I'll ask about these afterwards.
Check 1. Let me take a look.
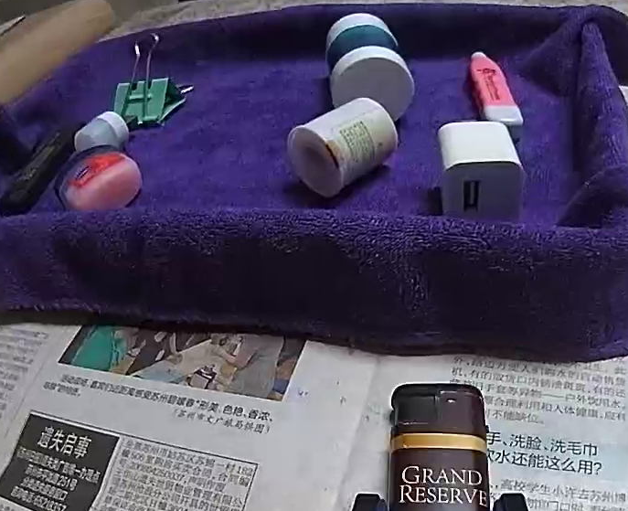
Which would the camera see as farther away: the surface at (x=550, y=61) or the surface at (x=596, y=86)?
the surface at (x=550, y=61)
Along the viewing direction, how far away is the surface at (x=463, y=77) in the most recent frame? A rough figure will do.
11 inches
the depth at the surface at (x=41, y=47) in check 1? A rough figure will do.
19 inches
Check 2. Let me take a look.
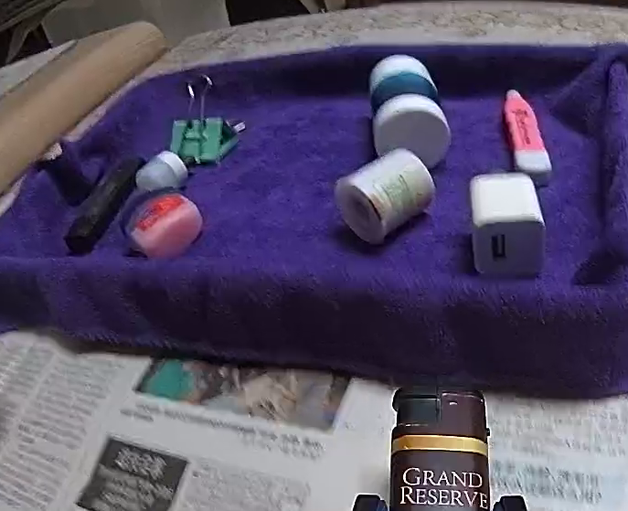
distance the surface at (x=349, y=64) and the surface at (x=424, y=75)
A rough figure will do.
3 inches
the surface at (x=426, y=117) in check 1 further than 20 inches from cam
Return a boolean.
false
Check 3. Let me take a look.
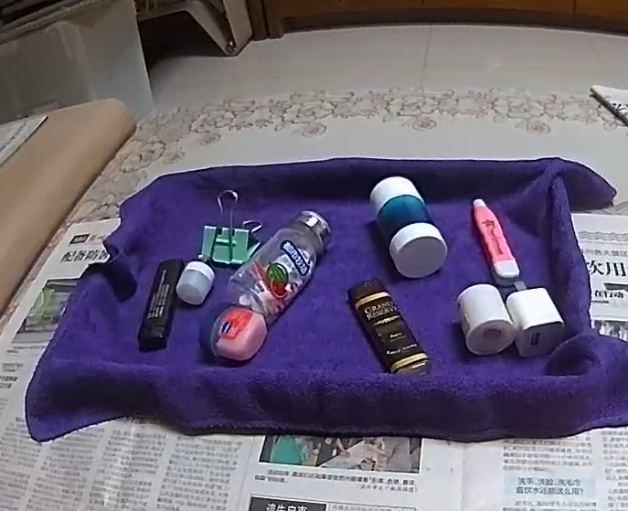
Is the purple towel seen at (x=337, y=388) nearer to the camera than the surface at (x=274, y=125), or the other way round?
the purple towel seen at (x=337, y=388)
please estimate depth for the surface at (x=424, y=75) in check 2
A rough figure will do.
11 inches
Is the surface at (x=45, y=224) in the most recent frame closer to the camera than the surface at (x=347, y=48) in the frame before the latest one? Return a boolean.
false
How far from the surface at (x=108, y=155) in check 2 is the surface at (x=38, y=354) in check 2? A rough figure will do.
7 inches
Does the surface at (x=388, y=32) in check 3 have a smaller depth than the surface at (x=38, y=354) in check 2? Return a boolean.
false
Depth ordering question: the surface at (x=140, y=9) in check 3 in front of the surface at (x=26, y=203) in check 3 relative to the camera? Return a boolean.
false
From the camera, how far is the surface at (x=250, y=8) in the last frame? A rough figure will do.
83 inches
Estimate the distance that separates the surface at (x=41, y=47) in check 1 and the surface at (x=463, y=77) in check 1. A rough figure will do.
17 inches
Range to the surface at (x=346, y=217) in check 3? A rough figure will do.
17 inches
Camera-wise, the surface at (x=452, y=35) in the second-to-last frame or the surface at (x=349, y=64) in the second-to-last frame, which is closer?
the surface at (x=349, y=64) in the second-to-last frame
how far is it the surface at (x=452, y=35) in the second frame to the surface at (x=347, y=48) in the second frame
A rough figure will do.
5 inches
